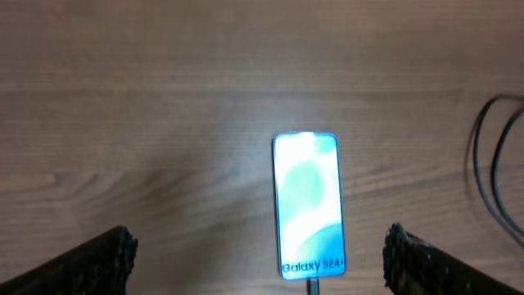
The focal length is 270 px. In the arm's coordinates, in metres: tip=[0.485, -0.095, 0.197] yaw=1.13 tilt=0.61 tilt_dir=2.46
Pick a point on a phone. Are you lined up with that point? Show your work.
Phone: at (308, 200)
Spot straight below the gripper: (231, 202)
Error right in the picture ~ 0.085 m
Error up in the picture ~ 0.003 m
Picture right, in the arm's axes = (cos(yaw), sin(yaw)) = (cos(1.13), sin(1.13)) = (0.427, 0.904)
Picture up, in the arm's axes = (-sin(yaw), cos(yaw)) = (-0.904, 0.427)
Move = error right * picture right + error up * picture up = 0.085 * (0.427, 0.904) + 0.003 * (-0.904, 0.427) = (0.034, 0.078) m
Target = tip + move = (0.485, -0.095) + (0.034, 0.078) = (0.519, -0.017) m
Length of the move = sqrt(0.034**2 + 0.078**2) = 0.085 m
Lined up (within 0.02 m)? 0.085 >= 0.02, so no
